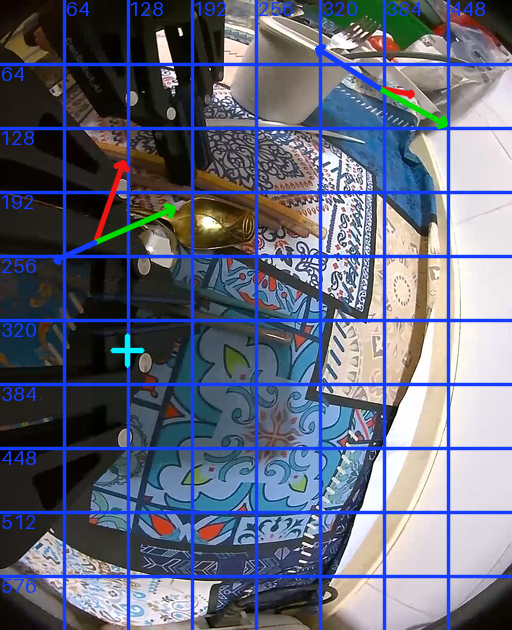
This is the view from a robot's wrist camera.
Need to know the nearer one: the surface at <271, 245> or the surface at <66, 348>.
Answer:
the surface at <66, 348>
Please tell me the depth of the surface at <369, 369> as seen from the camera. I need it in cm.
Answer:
That's 17.5 cm.
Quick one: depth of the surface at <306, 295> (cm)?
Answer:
Around 16.1 cm.
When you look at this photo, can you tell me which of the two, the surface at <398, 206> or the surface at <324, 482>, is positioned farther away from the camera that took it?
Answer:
The surface at <398, 206> is further away.
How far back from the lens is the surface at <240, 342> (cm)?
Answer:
The camera is 13.8 cm from the surface at <240, 342>.
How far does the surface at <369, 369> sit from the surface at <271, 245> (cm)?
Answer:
Around 12.3 cm, point to point.
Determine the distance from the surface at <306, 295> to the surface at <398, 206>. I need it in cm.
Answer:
It's about 19.0 cm.
